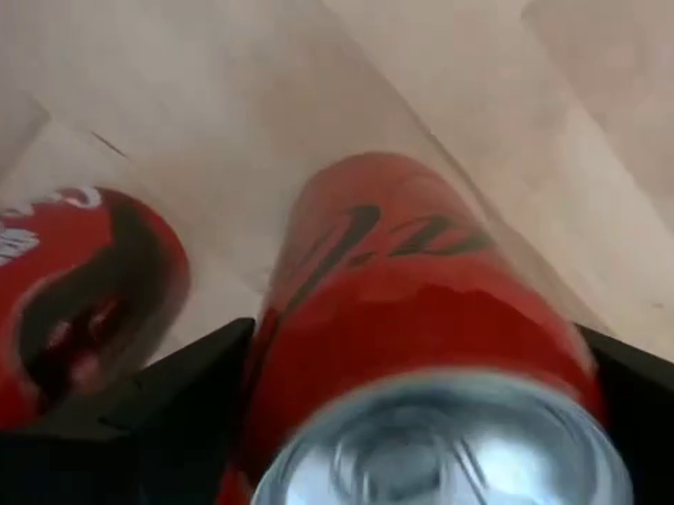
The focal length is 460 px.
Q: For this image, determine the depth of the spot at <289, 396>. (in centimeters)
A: I'd say 6.3 centimeters.
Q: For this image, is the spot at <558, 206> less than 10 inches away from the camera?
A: yes
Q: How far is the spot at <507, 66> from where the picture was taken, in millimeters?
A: 151 millimeters, roughly.
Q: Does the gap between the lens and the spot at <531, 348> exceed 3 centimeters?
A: yes
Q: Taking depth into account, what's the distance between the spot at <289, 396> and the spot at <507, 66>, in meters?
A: Roughly 0.137 meters in a straight line.
